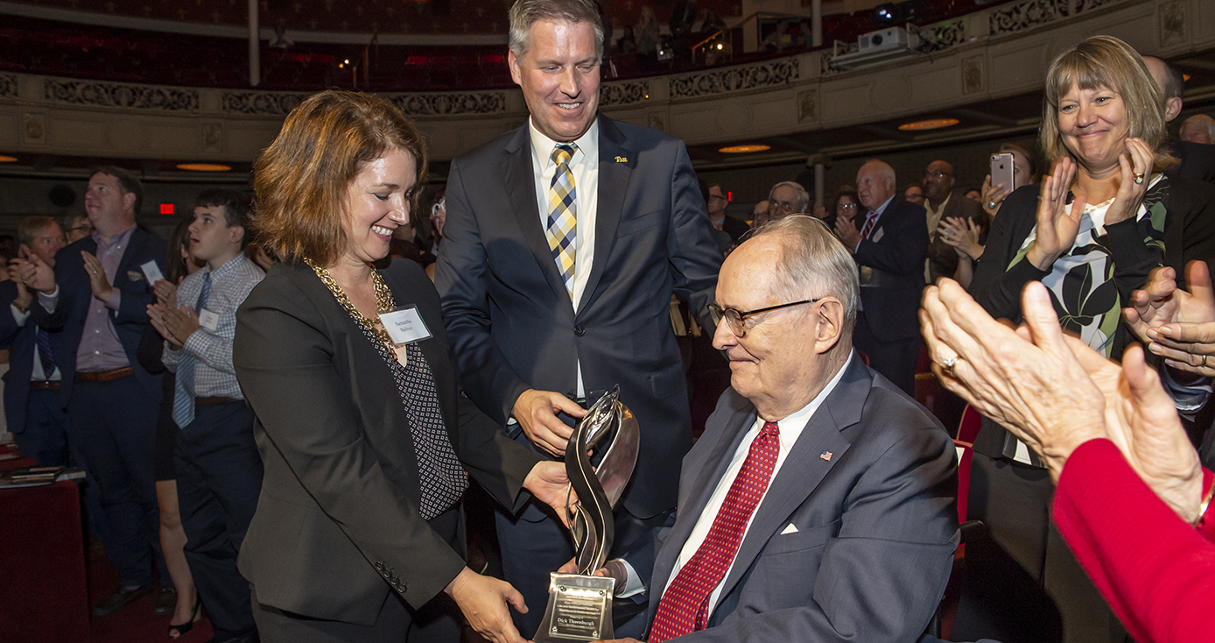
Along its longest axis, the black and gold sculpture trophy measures 0.39 m.
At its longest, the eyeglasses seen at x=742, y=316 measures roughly 0.18 m.
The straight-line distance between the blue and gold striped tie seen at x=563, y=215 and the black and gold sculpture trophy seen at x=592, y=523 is 0.62 m.
